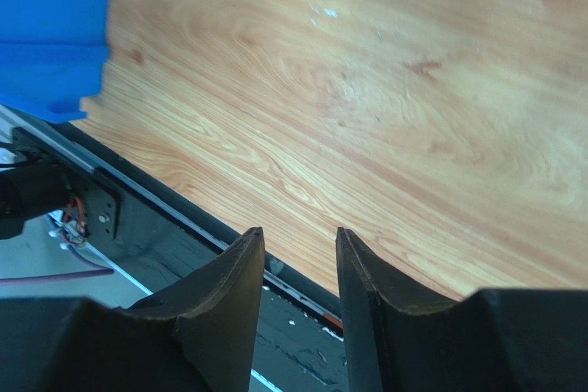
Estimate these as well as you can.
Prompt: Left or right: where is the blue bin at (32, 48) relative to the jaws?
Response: Left.

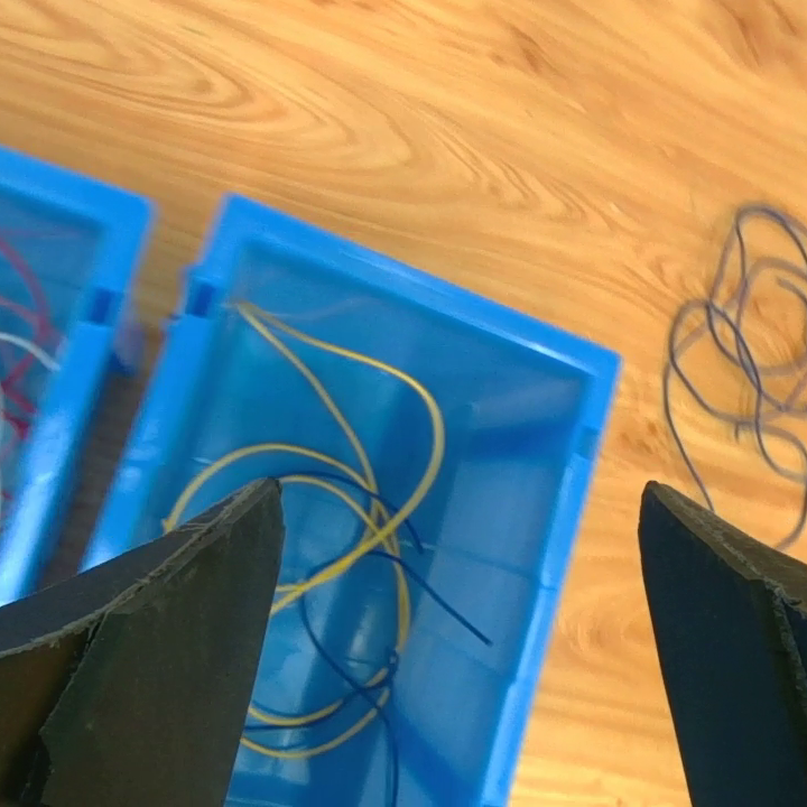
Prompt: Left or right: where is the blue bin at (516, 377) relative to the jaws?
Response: Right.

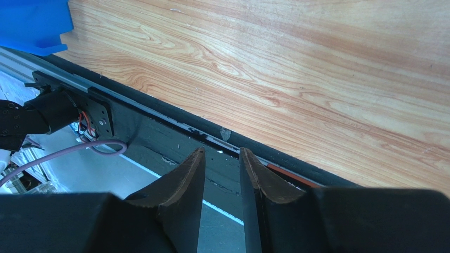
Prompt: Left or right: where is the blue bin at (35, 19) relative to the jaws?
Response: Left.

